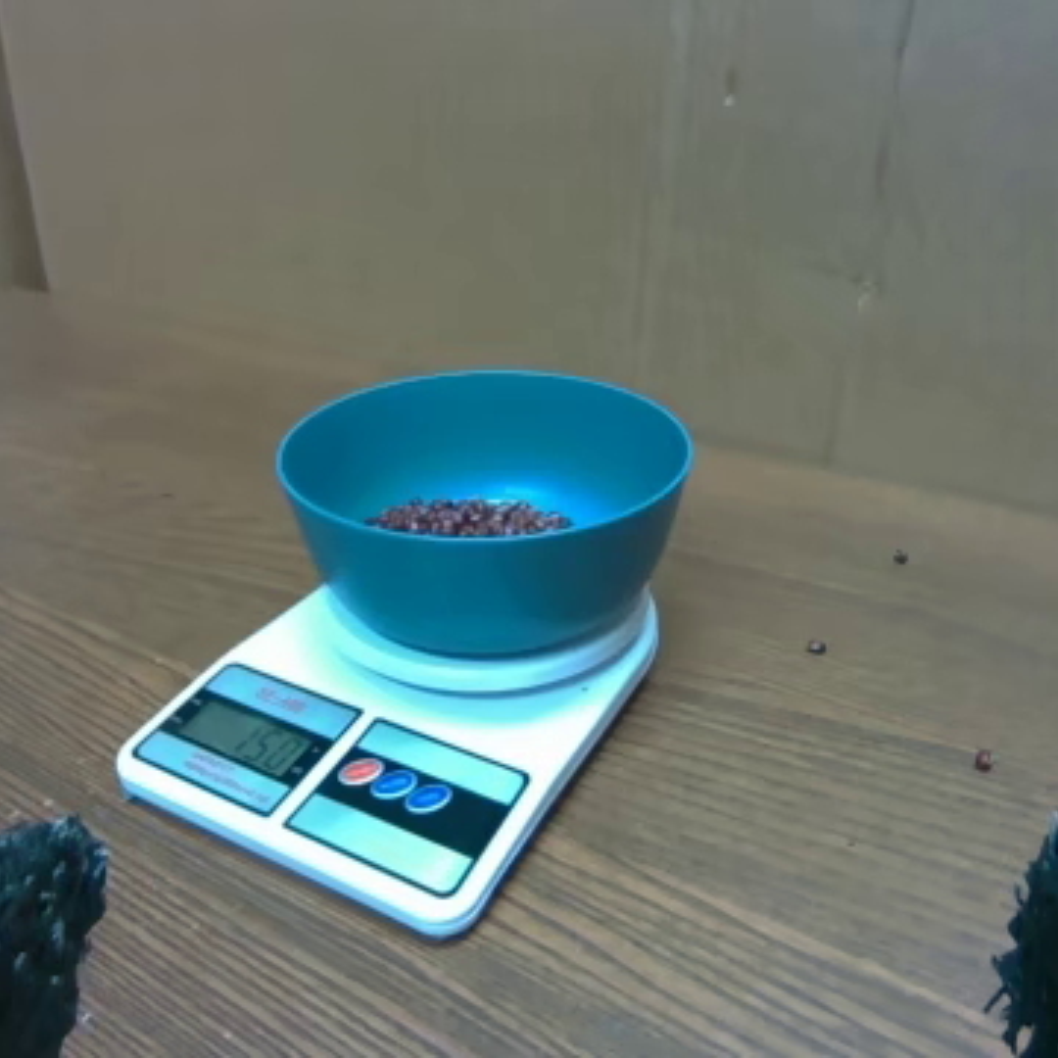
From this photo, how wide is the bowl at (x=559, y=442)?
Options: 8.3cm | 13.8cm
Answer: 13.8cm
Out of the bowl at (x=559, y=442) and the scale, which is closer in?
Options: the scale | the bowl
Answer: the scale
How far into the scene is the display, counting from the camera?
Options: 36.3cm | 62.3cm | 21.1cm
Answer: 36.3cm
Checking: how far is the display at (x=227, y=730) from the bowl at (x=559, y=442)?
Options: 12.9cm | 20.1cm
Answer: 20.1cm
